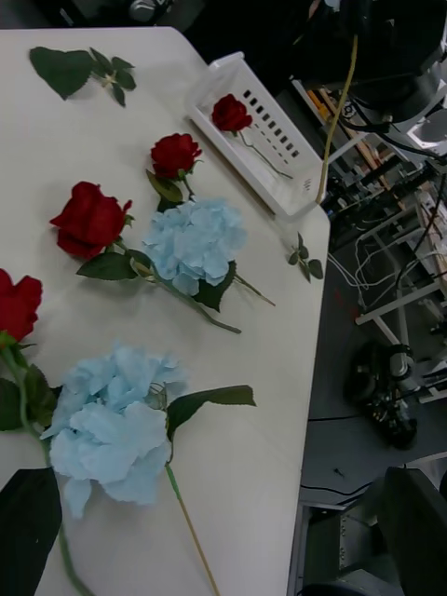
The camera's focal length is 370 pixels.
Q1. Please report the distance between the lens and the point at (126, 318).
(A) 9 centimetres
(B) 43 centimetres
(C) 15 centimetres
(D) 26 centimetres
A1. B

Q2. I'm trying to figure out how much farther back the point at (379, 376) is than the point at (88, 528). Any idea?
(A) 207 centimetres
(B) 434 centimetres
A2. A

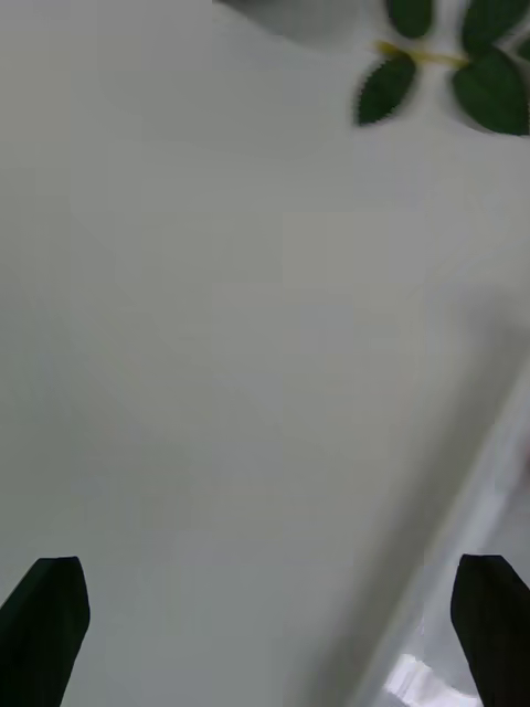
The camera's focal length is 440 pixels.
Q3. Please report the distance between the lens and the point at (194, 190).
(A) 7 centimetres
(B) 14 centimetres
(C) 56 centimetres
(D) 28 centimetres
A3. D

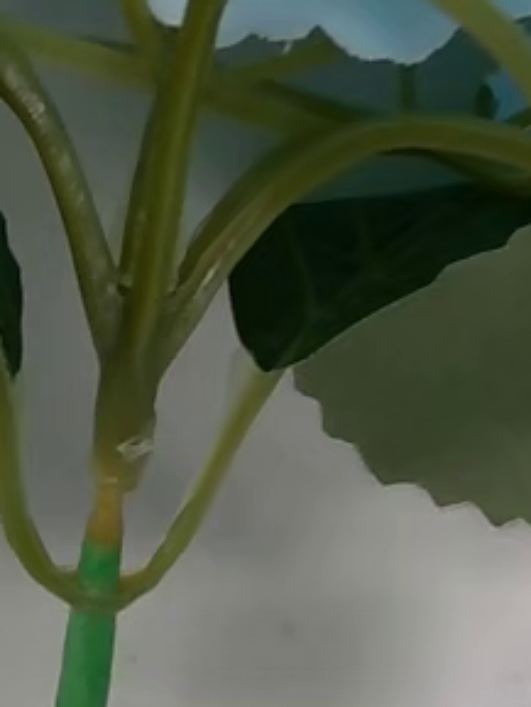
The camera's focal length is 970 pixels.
Q4. Please report the distance between the lens and the point at (429, 439).
(A) 19 centimetres
(B) 53 centimetres
(C) 32 centimetres
(D) 12 centimetres
A4. D

